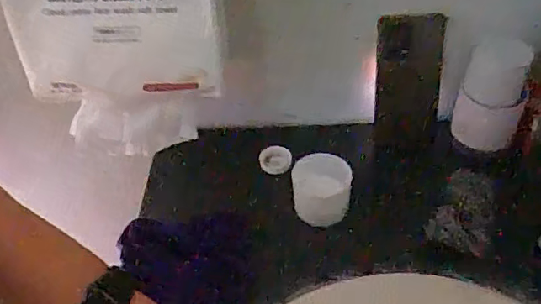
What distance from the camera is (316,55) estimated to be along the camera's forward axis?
0.645 meters

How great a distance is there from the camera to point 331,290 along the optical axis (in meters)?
0.508

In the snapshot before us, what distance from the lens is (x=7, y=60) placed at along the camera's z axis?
63.2 centimetres

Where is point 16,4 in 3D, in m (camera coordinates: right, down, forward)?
(-0.244, -0.142, 0.502)

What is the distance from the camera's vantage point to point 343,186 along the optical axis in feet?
1.862

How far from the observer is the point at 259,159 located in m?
0.652

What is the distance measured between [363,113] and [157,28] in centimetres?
31.9

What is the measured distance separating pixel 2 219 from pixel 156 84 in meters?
0.255

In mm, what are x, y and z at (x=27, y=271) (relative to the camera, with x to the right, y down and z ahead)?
(-154, 76, 329)

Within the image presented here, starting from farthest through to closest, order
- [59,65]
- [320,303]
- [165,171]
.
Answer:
[165,171]
[59,65]
[320,303]

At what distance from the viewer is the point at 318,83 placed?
678 millimetres

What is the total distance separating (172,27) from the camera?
518mm

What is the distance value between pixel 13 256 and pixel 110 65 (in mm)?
269

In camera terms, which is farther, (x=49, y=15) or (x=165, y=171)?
(x=165, y=171)

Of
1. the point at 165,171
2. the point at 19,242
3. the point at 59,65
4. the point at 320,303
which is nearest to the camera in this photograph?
the point at 19,242

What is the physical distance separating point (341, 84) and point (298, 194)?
194 mm

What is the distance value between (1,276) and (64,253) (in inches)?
1.68

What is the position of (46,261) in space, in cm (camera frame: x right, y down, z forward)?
(-14.7, 7.2, 34.0)

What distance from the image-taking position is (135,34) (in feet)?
1.682

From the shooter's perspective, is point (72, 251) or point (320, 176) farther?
point (320, 176)

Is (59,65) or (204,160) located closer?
(59,65)

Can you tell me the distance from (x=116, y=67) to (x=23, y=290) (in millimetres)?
285

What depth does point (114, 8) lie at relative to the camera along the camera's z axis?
50.4 cm
